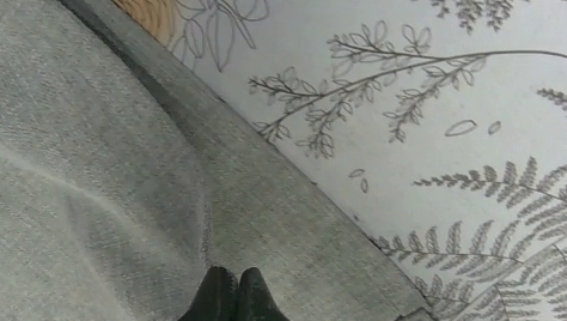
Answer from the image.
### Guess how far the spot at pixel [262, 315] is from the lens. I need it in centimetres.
Approx. 10.0 centimetres

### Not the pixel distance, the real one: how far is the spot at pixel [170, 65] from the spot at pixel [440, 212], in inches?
Approx. 3.9 inches

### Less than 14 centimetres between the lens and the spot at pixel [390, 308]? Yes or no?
No

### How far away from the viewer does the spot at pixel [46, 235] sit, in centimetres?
Approx. 18.9 centimetres

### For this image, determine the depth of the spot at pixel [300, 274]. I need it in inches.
Approx. 7.6 inches

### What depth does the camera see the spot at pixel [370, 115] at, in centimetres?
Approx. 16.1 centimetres

